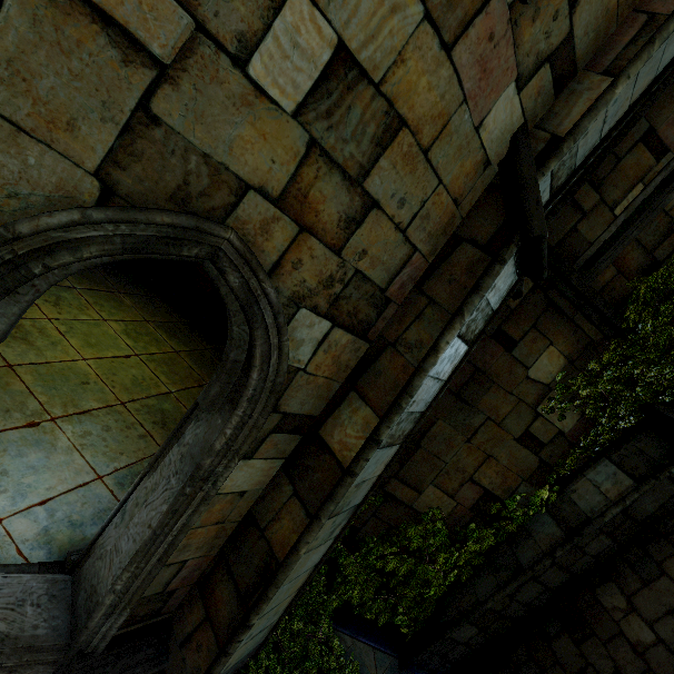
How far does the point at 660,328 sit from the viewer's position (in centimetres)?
480

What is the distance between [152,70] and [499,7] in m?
1.99

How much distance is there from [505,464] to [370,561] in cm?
242

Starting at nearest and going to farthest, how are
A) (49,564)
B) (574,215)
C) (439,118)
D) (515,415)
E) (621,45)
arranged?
1. (439,118)
2. (621,45)
3. (49,564)
4. (574,215)
5. (515,415)

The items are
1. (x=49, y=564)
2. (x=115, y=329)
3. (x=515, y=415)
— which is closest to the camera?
(x=49, y=564)

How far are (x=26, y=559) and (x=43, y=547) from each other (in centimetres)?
18

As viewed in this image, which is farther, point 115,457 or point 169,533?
point 115,457

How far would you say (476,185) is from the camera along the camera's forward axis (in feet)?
9.31

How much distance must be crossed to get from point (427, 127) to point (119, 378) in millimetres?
6599

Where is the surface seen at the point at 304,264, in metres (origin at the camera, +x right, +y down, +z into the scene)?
(-0.21, -0.47, 2.31)

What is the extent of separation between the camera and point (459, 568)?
17.5 ft

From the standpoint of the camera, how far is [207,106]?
172 centimetres

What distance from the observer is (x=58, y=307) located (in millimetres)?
7023

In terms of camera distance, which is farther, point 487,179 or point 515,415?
point 515,415

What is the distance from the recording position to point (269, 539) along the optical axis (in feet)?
10.9

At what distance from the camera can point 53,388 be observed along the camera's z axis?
5465 millimetres

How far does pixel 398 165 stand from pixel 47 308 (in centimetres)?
743

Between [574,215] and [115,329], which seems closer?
[574,215]

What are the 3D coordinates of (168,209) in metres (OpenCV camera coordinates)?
(-0.87, -0.66, 1.84)

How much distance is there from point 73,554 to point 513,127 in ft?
19.0

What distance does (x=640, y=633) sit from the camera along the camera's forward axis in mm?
4252

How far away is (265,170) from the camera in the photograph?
76.2 inches

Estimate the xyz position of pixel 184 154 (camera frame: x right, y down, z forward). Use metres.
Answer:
(-0.76, -0.91, 1.76)
